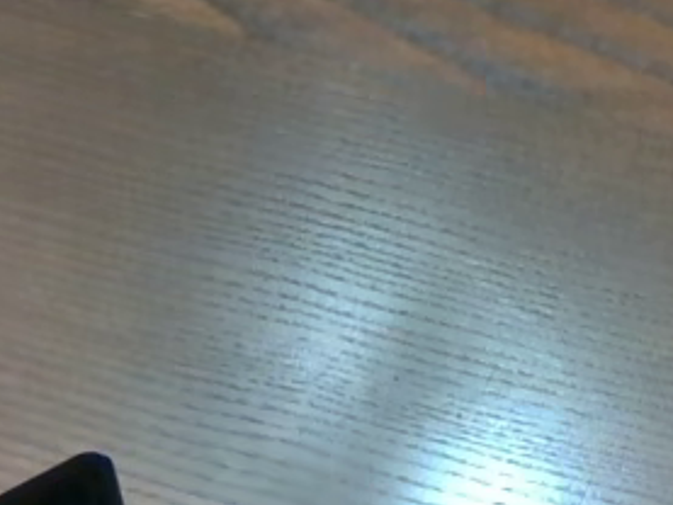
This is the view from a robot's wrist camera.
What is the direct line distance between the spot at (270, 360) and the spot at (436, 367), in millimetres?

Estimated: 55mm.

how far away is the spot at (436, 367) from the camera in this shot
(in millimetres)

Roughly 260mm.

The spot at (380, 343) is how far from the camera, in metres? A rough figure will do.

It's about 0.26m away.

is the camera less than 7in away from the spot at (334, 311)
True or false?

false

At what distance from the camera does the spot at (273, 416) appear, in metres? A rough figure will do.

Close to 0.28m.

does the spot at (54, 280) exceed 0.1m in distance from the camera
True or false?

true

